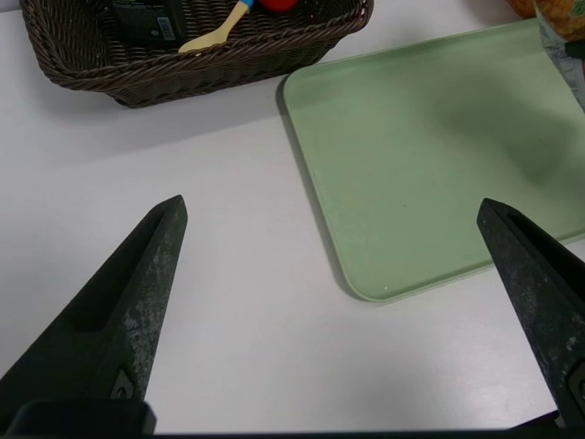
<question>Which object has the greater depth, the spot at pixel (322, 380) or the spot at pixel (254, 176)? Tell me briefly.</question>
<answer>The spot at pixel (254, 176), I'd say.</answer>
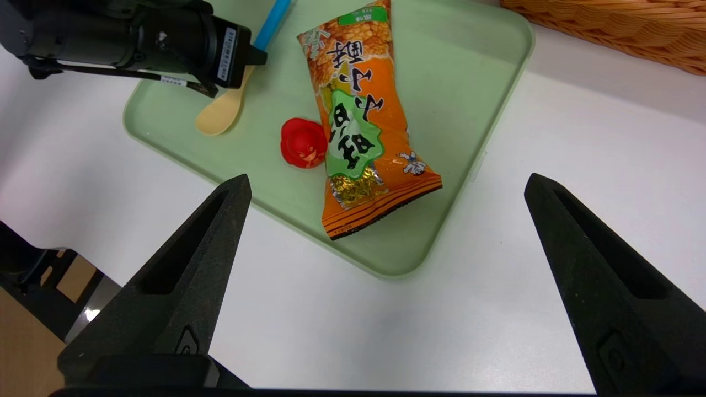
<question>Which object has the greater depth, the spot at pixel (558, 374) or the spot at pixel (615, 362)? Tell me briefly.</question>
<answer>The spot at pixel (558, 374), I'd say.</answer>
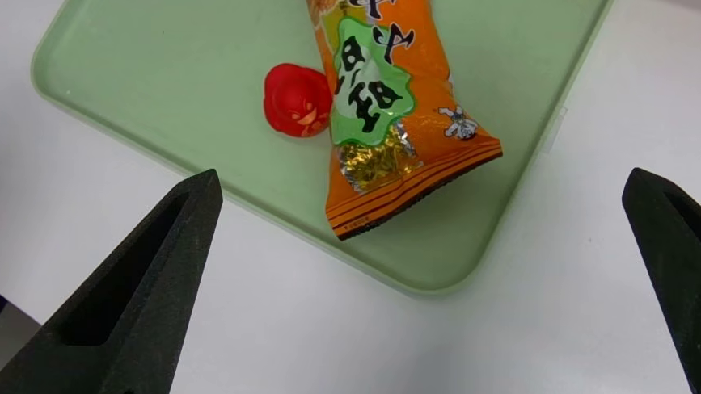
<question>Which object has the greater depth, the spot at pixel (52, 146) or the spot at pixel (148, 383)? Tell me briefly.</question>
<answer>The spot at pixel (52, 146), I'd say.</answer>
